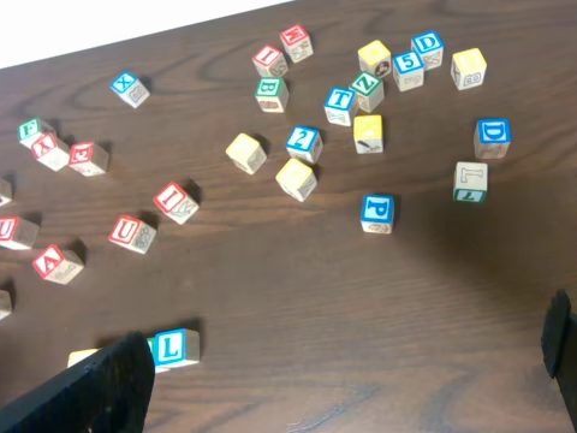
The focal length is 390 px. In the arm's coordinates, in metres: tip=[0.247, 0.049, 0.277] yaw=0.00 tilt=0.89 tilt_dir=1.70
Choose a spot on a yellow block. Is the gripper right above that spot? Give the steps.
Yellow block: at (366, 122)
Where the gripper would land: (390, 392)
Gap right in the picture ≈ -0.012 m
Gap up in the picture ≈ 0.270 m
Picture right, in the arm's axes = (cos(yaw), sin(yaw)) = (cos(0.00), sin(0.00)) = (1.000, 0.000)
Picture up, in the arm's axes = (-sin(yaw), cos(yaw)) = (0.000, 1.000)
Move = gap right × picture right + gap up × picture up = -0.012 × (1.000, 0.000) + 0.270 × (0.000, 1.000) = (-0.012, 0.270) m
New position = tip + move = (0.247, 0.049) + (-0.012, 0.270) = (0.235, 0.319) m
Length of the move = √((-0.012)² + 0.270²) = 0.270 m
Lined up (within 0.02 m)? 0.270 ≥ 0.02, so no
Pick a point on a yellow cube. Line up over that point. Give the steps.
Yellow cube: at (468, 67)
Where the gripper would land: (390, 392)
Gap right in the picture ≈ 0.105 m
Gap up in the picture ≈ 0.333 m
Picture right, in the arm's axes = (cos(yaw), sin(yaw)) = (cos(0.00), sin(0.00)) = (1.000, 0.000)
Picture up, in the arm's axes = (-sin(yaw), cos(yaw)) = (0.000, 1.000)
Move = gap right × picture right + gap up × picture up = 0.105 × (1.000, 0.000) + 0.333 × (0.000, 1.000) = (0.105, 0.333) m
New position = tip + move = (0.247, 0.049) + (0.105, 0.333) = (0.352, 0.382) m
Length of the move = √(0.105² + 0.333²) = 0.349 m
Lined up before moving (within 0.02 m)? 0.349 ≥ 0.02, so no
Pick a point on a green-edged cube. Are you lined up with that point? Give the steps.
Green-edged cube: at (273, 94)
Where the gripper would land: (390, 392)
Gap right in the picture ≈ -0.122 m
Gap up in the picture ≈ 0.323 m
Picture right, in the arm's axes = (cos(yaw), sin(yaw)) = (cos(0.00), sin(0.00)) = (1.000, 0.000)
Picture up, in the arm's axes = (-sin(yaw), cos(yaw)) = (0.000, 1.000)
Move = gap right × picture right + gap up × picture up = -0.122 × (1.000, 0.000) + 0.323 × (0.000, 1.000) = (-0.122, 0.323) m
New position = tip + move = (0.247, 0.049) + (-0.122, 0.323) = (0.125, 0.372) m
Length of the move = √((-0.122)² + 0.323²) = 0.345 m
Lined up (within 0.02 m)? 0.345 ≥ 0.02, so no
